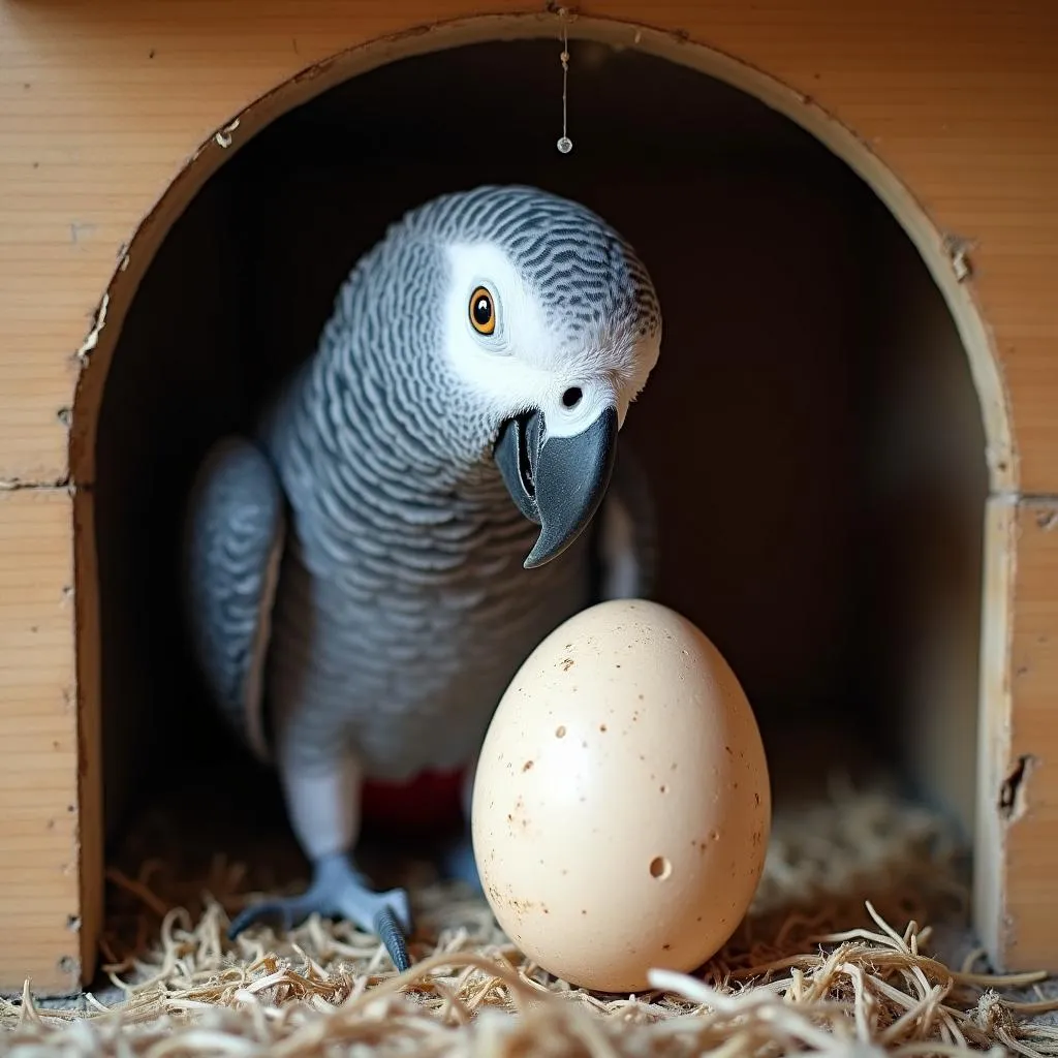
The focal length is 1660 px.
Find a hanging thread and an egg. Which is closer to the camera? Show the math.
Hanging thread: pixel (565, 81), depth ≈ 42.7 cm
Egg: pixel (620, 799), depth ≈ 37.7 cm
Comparison: 37.7 < 42.7
Closer to the camera: egg
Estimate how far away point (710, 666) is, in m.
0.398
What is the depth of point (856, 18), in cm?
41.9
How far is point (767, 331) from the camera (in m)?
0.624
